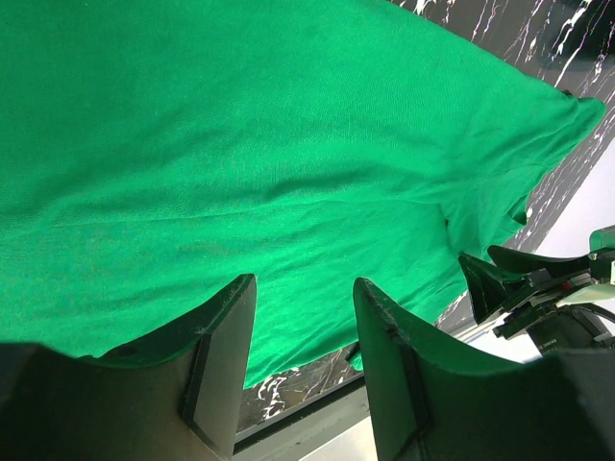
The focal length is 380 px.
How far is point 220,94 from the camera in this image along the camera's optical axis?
0.171 metres

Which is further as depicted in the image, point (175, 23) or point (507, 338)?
point (507, 338)

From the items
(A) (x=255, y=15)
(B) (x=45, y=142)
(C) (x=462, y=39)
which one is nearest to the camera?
(B) (x=45, y=142)

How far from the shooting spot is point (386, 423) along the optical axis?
90 millimetres

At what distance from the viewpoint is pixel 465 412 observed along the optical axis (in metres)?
0.053

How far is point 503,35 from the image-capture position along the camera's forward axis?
28.2 cm

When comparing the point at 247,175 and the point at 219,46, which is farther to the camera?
the point at 247,175

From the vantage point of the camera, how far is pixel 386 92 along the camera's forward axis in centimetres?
23.5

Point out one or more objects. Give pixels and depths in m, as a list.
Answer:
- cloth (288,143): 0.209 m

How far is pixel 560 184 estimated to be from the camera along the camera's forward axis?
0.586m

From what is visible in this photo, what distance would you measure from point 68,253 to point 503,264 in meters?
0.400

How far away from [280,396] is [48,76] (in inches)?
14.12

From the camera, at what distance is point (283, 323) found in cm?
31.6

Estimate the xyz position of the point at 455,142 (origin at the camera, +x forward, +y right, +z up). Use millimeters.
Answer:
(315, 124, 77)

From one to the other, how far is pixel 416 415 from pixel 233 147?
0.157 metres

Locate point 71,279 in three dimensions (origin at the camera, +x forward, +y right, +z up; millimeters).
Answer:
(179, -114, -22)

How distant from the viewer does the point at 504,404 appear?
4.3 cm

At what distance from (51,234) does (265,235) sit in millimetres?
118
